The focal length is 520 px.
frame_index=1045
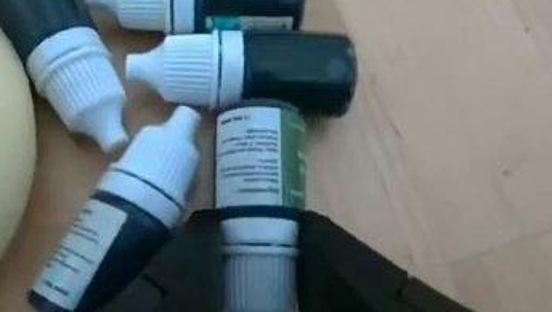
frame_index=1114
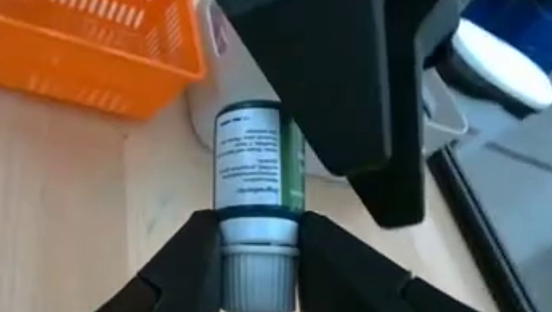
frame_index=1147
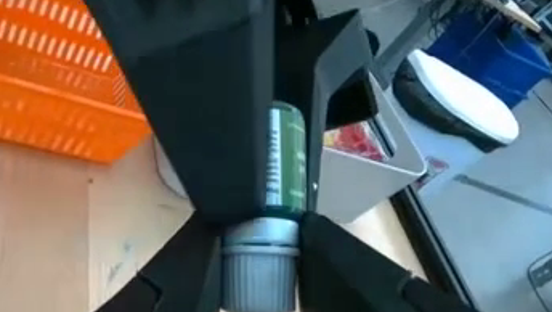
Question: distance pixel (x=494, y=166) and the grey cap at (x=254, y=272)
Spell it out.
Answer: three hundred forty-four centimetres

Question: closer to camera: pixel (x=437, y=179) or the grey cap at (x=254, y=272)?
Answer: the grey cap at (x=254, y=272)

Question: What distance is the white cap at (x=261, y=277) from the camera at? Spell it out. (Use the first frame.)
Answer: ten centimetres

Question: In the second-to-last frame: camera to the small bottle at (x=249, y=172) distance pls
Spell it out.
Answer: ten centimetres

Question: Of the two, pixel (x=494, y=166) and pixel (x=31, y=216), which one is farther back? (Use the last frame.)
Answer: pixel (x=494, y=166)

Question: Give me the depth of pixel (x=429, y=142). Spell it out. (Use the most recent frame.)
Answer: one hundred seventy-one centimetres

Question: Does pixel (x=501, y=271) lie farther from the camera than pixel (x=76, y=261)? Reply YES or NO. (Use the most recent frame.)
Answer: YES

